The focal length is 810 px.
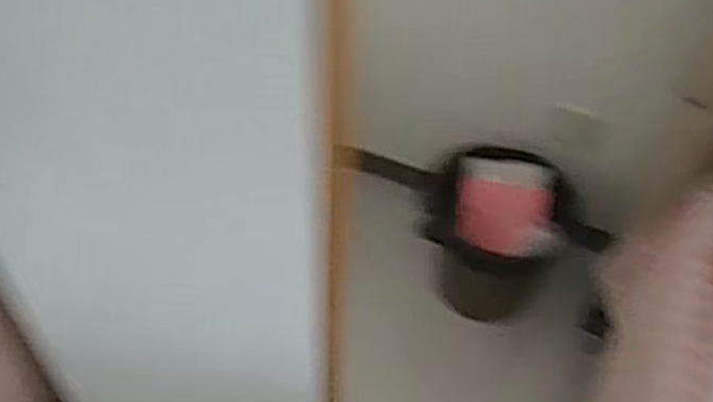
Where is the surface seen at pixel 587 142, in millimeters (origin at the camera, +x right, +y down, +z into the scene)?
(374, -94, 1313)

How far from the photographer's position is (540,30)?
50.35 inches

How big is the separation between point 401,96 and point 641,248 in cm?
48.8

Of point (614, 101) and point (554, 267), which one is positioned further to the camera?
point (554, 267)

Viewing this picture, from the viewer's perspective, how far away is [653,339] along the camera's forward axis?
105.9 centimetres

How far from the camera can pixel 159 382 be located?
126.6 centimetres

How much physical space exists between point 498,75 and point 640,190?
11.83 inches

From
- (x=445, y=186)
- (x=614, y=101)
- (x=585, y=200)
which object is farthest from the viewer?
(x=445, y=186)

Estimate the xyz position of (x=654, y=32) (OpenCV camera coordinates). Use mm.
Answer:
(419, -237, 1139)

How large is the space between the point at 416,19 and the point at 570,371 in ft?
2.21

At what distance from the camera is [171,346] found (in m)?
1.28

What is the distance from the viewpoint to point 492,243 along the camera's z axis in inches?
58.48

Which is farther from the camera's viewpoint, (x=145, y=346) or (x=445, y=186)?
(x=445, y=186)

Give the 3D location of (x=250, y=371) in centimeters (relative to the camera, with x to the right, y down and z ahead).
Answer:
(-16.7, 26.9, 127.4)

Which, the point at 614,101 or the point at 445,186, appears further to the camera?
the point at 445,186

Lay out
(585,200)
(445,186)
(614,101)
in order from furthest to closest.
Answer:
(445,186)
(585,200)
(614,101)

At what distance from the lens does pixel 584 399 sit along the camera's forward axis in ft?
4.32

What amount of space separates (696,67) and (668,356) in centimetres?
39.0

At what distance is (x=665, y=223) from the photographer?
4.071 feet

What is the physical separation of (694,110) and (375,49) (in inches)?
21.99

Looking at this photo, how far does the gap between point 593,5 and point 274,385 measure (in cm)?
75.8

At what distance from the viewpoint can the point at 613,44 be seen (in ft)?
3.94

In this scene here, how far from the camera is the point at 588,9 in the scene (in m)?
1.21
